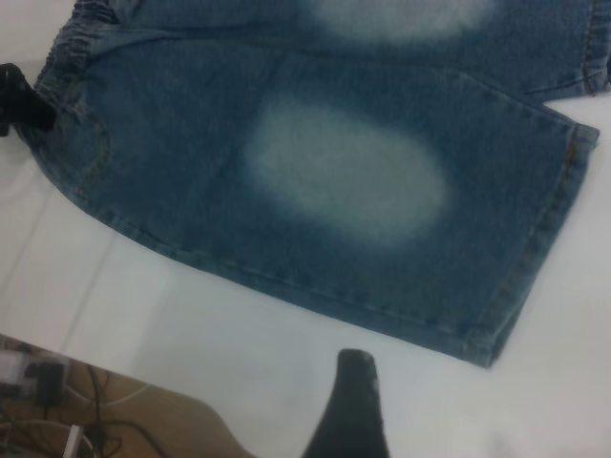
Can you tell how far the spot at (417, 380) is from the camera? Round it.
Answer: approx. 0.41 meters
Does the spot at (99, 356) fall at a range of less than 0.2 meters from the camera? Yes or no?
Answer: no
Which is the closer of the two, the spot at (277, 375) or the spot at (304, 19)?
Answer: the spot at (277, 375)
